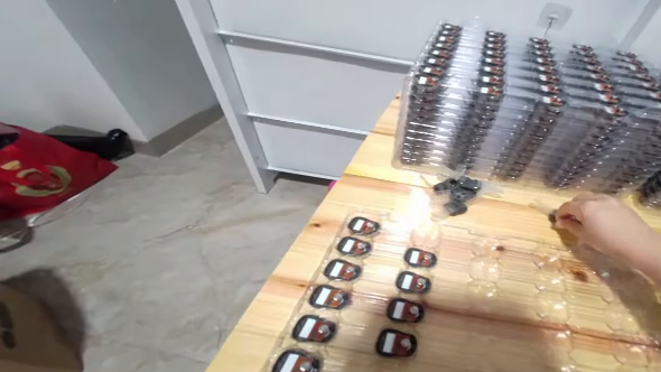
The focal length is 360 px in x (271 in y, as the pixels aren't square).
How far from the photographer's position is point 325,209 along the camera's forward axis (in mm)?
445

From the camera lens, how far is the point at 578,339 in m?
0.298

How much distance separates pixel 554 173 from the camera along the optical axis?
0.432 meters

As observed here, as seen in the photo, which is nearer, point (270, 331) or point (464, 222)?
point (270, 331)

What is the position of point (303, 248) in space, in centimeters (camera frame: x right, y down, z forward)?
(-2.4, 8.7, 40.8)

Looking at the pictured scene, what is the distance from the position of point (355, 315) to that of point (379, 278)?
0.158ft

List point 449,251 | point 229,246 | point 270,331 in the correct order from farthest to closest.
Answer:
point 229,246, point 449,251, point 270,331

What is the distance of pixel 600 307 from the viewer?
31.7 centimetres

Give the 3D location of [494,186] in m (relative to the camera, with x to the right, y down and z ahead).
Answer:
(0.224, 0.003, 0.454)

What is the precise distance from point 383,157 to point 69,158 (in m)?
1.352

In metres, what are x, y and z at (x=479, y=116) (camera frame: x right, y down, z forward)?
(0.172, -0.108, 0.387)

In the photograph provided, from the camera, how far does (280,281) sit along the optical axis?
1.262ft

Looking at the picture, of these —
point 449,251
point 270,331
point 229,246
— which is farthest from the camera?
point 229,246

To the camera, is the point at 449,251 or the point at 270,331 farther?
the point at 449,251

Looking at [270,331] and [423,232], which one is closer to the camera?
[270,331]

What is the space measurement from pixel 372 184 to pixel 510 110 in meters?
0.213

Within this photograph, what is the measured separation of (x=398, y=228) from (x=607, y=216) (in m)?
0.223

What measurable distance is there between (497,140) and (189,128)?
4.997 feet

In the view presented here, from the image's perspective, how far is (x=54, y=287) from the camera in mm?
1320

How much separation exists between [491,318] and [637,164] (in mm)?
302

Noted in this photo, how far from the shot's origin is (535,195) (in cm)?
44.3

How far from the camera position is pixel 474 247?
384mm

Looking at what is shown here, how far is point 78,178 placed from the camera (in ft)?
5.142
